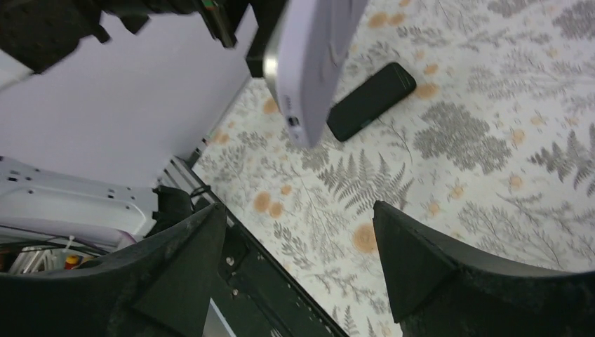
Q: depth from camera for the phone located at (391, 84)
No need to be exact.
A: Approximately 48 cm.
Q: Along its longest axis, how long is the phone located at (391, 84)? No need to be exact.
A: My estimate is 15 cm.
